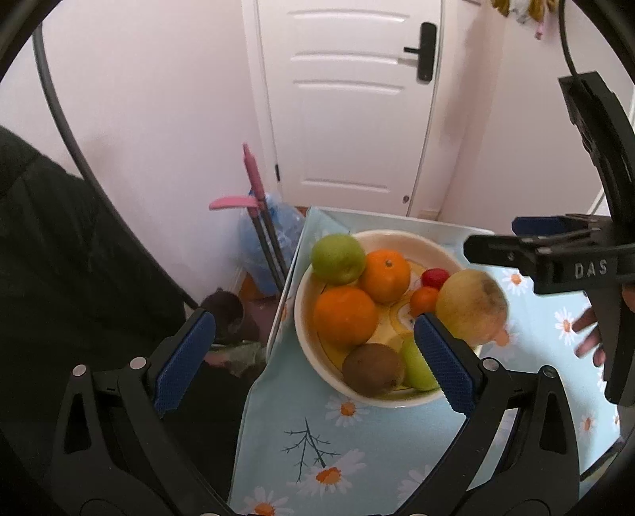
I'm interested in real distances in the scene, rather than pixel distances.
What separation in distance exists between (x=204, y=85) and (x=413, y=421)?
0.952 meters

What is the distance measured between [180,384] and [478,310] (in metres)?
0.197

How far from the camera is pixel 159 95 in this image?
46.1 cm

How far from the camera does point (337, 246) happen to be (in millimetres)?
222

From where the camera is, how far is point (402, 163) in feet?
3.699

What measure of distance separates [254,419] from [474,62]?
4.100 feet

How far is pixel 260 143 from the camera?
1157 millimetres

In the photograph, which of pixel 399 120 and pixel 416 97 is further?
pixel 399 120

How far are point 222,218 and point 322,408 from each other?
86.8 cm

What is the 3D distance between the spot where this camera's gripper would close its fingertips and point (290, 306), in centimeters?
10.3

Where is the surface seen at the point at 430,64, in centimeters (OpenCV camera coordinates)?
(46.6, -72.3, 71.2)

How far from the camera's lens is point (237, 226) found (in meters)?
1.069

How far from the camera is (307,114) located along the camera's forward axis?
1031 millimetres

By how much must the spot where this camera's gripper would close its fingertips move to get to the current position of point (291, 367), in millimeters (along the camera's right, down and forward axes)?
(-23, 87, 85)

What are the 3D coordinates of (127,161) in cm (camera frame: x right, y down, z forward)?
(-44.1, -19.1, 42.7)

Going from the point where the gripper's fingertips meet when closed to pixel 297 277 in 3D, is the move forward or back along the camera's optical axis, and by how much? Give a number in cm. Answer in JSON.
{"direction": "forward", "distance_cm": 11.6}

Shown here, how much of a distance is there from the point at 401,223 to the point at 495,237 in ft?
0.620

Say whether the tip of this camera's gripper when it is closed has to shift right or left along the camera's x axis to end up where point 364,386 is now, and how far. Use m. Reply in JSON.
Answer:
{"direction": "right", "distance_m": 0.038}

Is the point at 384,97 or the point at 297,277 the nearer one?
the point at 297,277

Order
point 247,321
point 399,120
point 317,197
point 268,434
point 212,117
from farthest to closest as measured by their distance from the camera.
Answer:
point 317,197 > point 399,120 > point 247,321 > point 212,117 > point 268,434

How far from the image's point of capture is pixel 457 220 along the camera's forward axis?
3.405 ft

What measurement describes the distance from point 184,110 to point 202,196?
1.009 feet

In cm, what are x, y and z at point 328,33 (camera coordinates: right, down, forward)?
(5.1, -84.7, 71.8)

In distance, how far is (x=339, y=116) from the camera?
1012mm

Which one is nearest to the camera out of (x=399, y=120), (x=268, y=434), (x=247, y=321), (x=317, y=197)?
(x=268, y=434)

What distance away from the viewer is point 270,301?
105.7 centimetres

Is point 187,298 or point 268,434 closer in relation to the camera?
point 268,434
